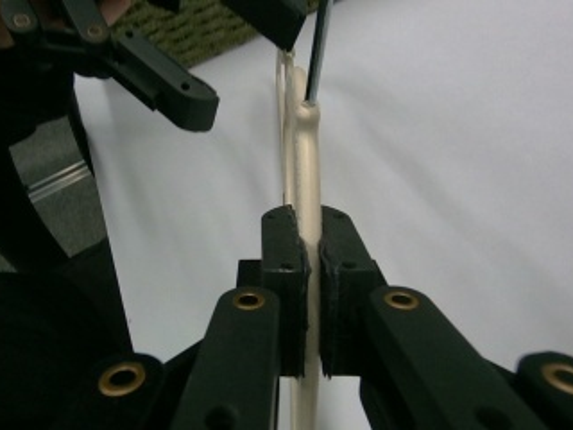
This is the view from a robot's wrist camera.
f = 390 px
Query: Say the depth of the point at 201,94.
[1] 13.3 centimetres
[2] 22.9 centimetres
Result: [1]
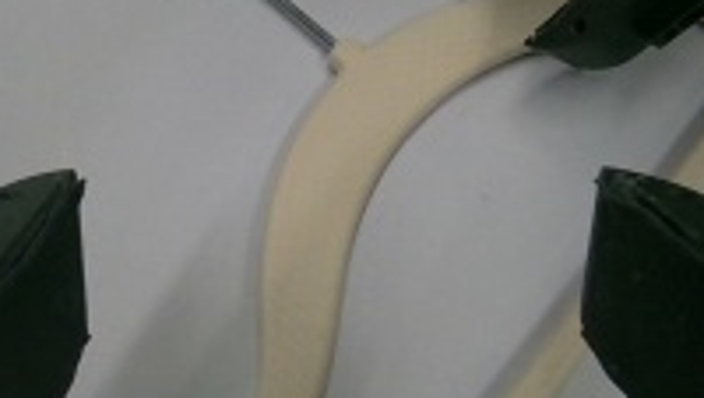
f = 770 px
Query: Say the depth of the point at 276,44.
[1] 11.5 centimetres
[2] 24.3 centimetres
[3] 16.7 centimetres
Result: [3]
